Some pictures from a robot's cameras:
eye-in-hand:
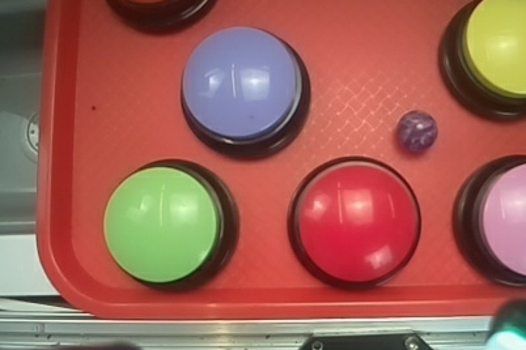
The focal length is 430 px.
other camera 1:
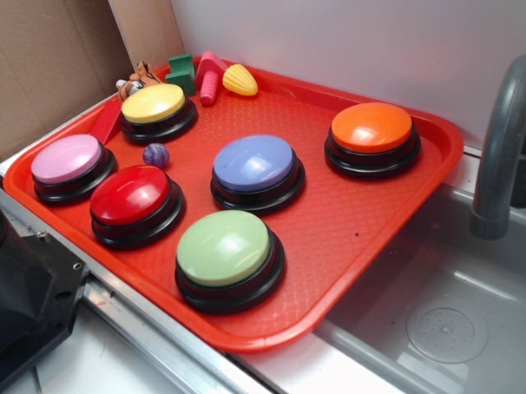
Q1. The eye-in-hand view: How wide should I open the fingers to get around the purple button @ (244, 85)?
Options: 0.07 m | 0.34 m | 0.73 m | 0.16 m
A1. 0.07 m

